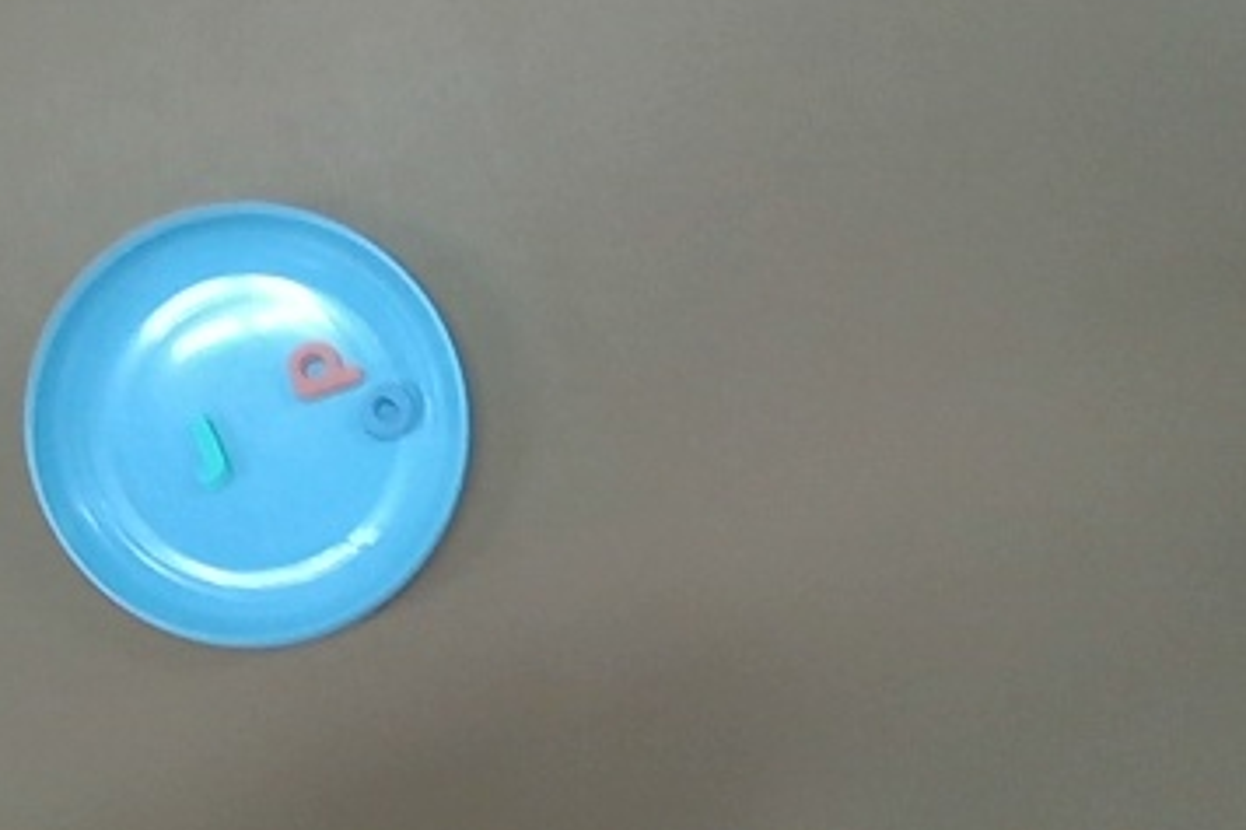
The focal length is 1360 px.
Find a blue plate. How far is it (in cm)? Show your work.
Pixel: (155, 555)
Opposite edges: (26, 425), (470, 425)
Apparent span = 470 − 26 = 444 px
True span ≈ 19.9 cm
Distance = focal length × true span ÷ apparent span = 1360 × 19.9 ÷ 444 = 61.0 cm
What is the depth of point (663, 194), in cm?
63.3
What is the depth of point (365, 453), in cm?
62.6
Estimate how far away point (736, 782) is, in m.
0.646
